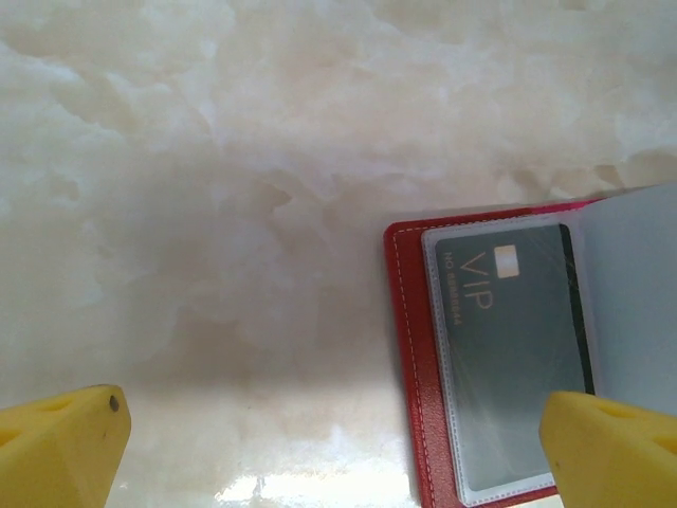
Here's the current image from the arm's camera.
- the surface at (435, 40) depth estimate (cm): 15.7
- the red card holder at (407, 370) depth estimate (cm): 14.6
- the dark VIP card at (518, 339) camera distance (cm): 14.6
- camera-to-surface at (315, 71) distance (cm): 14.9
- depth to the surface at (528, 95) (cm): 16.1
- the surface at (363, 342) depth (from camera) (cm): 14.6
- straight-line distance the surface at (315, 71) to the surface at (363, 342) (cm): 9.8
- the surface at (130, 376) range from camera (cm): 13.4
